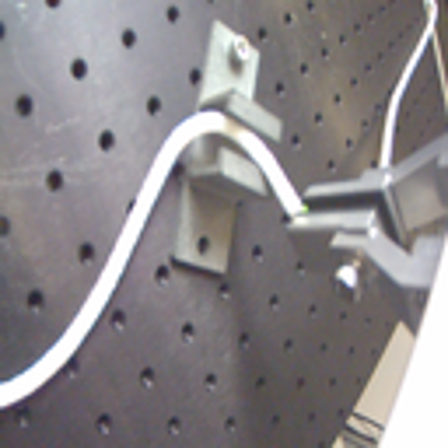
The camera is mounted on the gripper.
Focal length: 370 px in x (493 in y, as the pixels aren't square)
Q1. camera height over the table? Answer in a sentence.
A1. The camera is at 0.144 meters.

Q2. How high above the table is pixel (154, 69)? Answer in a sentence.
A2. It's 0.000 meters up.

